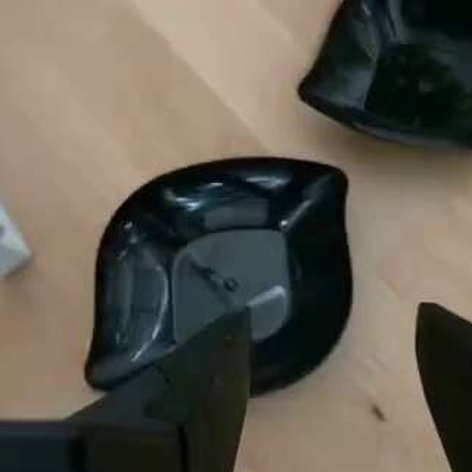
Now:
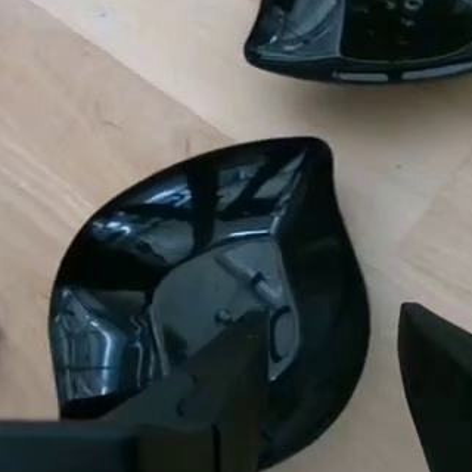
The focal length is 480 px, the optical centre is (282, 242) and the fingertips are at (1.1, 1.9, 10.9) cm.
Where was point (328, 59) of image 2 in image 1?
[353, 109]
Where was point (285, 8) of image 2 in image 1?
[338, 62]
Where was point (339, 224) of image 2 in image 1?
[343, 237]
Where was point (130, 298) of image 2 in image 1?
[161, 251]
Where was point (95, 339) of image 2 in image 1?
[129, 276]
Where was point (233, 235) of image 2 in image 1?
[253, 224]
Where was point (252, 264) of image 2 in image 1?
[262, 249]
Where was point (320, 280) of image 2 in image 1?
[318, 273]
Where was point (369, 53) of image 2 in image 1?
[384, 112]
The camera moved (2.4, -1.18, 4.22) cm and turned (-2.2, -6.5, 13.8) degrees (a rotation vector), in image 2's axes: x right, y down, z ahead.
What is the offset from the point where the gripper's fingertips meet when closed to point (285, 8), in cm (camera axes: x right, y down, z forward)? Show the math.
Same point in image 1: (338, 62)
Lens distortion: small
Corrected for the turn = (338, 62) rotated by (2.2, 6.5, -13.8) degrees = (346, 23)
Disparity in x = 346 - 285 = 61 px
Pixels from centre = 346 - 282 = 64 px
Depth = (focal length * move right - pixels from centre * move ahead) / disparity = (480 * 2.4 - 64 * 4.22) / 61 = (1152 - 270.08) / 61 = 881.92 / 61 = 14.5 cm
Right of the camera = (x - centre x) * depth / focal length = (285 - 282) * 14.5 / 480 = 0.1 cm
Down from the camera = (y - centre y) * depth / focal length = (8 - 242) * 14.5 / 480 = -7.1 cm
Offset = (right, down, depth) - fingertips = (0.1, -7.1, 14.5) - (1.1, 1.9, 10.9) = (-1.0, -9.0, 3.6) cm
Would the fingertips close on that exact spot? no
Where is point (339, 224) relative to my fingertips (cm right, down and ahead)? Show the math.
Same point in image 1: (343, 237)
Lens distortion: small
Corrected for the turn = (343, 237) rotated by (2.2, 6.5, -13.8) degrees = (394, 197)
Disparity in x = 394 - 339 = 55 px
Pixels from centre = 394 - 282 = 112 px
Depth = (focal length * move right - pixels from centre * move ahead) / disparity = (480 * 2.4 - 112 * 4.22) / 55 = (1152 - 472.64) / 55 = 679.36 / 55 = 12.4 cm
Right of the camera = (x - centre x) * depth / focal length = (339 - 282) * 12.4 / 480 = 1.5 cm
Down from the camera = (y - centre y) * depth / focal length = (224 - 242) * 12.4 / 480 = -0.5 cm
Offset = (right, down, depth) - fingertips = (1.5, -0.5, 12.4) - (1.1, 1.9, 10.9) = (0.4, -2.4, 1.5) cm
Would the fingertips close on that exact spot? no
